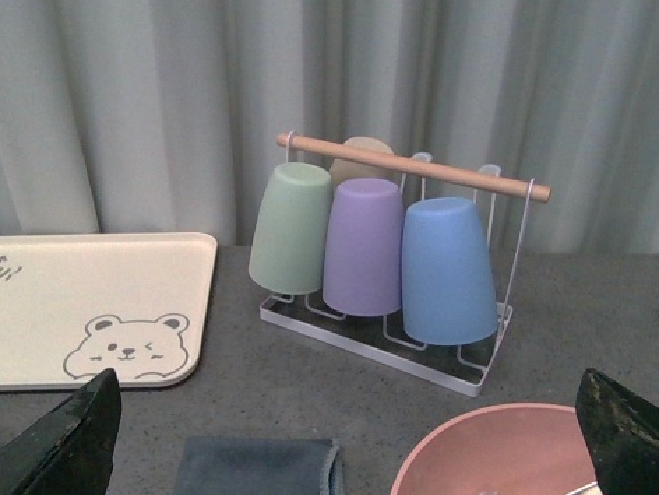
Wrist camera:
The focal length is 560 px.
The spot at pixel x=656, y=490 is at a depth of 8.3 centimeters.
distance from the spot at pixel x=90, y=457 to the spot at pixel x=84, y=337 is roughly 50.5 centimeters
Depth-wise, the spot at pixel x=50, y=101 exceeds the spot at pixel x=90, y=457 by 52.2 centimeters.
